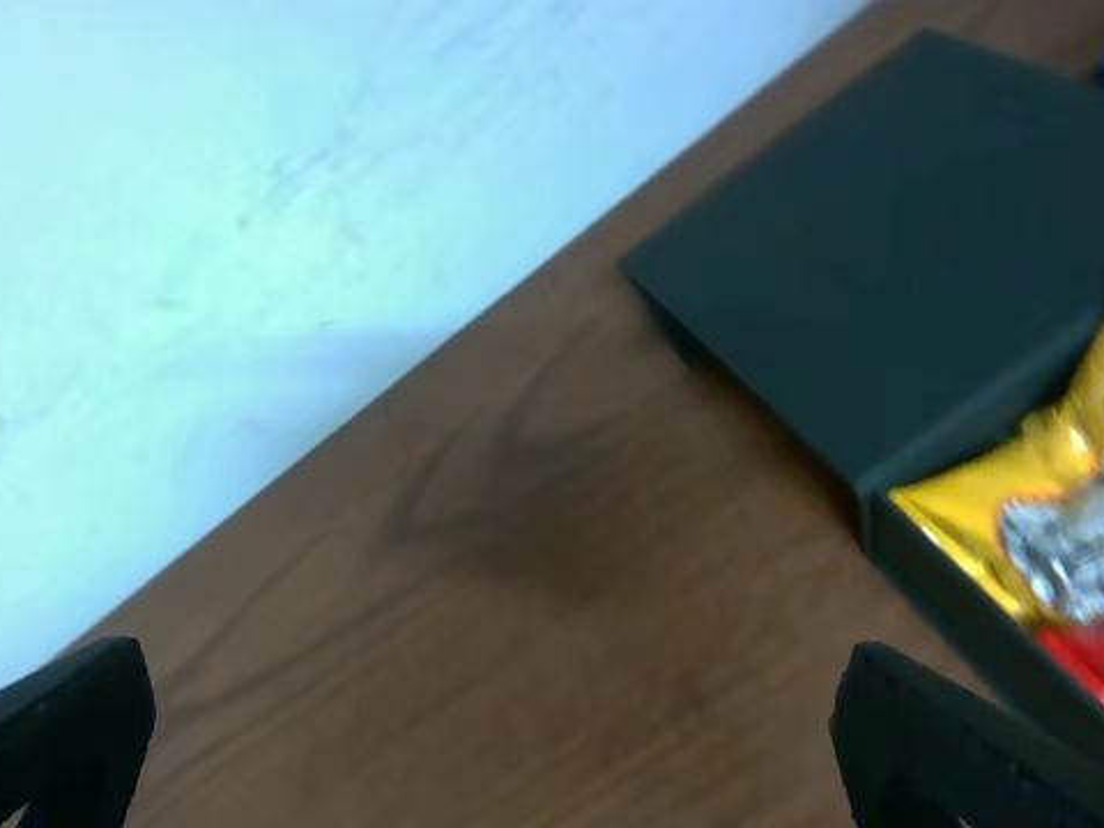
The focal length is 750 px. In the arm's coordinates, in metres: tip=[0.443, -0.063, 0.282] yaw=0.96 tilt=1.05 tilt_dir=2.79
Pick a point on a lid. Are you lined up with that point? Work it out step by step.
Lid: pixel (891, 272)
Where the gripper would land, going straight down: (759, 807)
Gap right in the image ≈ 0.101 m
Gap up in the image ≈ 0.200 m
Image right, in the arm's axes = (cos(yaw), sin(yaw)) = (cos(0.96), sin(0.96)) = (0.574, 0.819)
Image up, in the arm's axes = (-sin(yaw), cos(yaw)) = (-0.819, 0.574)
Move = gap right × image right + gap up × image up = 0.101 × (0.574, 0.819) + 0.200 × (-0.819, 0.574) = (-0.106, 0.198) m
Target = tip + move = (0.443, -0.063) + (-0.106, 0.198) = (0.337, 0.135) m
Length of the move = √((-0.106)² + 0.198²) = 0.225 m
Lined up (within 0.02 m)? 0.225 ≥ 0.02, so no
